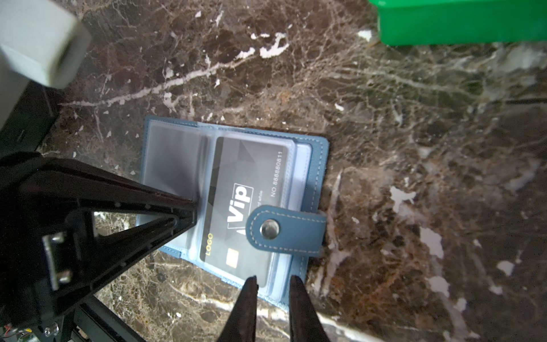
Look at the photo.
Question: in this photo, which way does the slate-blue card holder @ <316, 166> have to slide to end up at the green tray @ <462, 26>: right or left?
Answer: right

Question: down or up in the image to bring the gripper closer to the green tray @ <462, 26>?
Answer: up

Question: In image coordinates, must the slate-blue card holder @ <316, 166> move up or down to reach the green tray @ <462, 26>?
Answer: up

